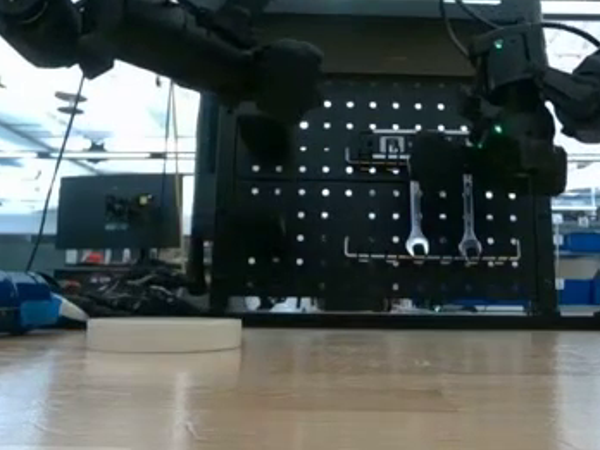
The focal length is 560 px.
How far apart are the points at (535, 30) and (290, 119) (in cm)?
28.8
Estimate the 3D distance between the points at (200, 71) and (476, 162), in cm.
32.3
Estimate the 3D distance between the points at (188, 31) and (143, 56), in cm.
3.9
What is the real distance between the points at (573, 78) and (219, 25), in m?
0.32
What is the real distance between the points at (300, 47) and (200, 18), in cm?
8.2
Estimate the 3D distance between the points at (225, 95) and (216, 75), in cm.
2.0
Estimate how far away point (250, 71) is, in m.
0.47
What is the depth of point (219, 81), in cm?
46.7
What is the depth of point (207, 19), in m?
0.44
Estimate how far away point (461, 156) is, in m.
0.66
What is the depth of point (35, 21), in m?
0.39
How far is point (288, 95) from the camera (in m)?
0.43
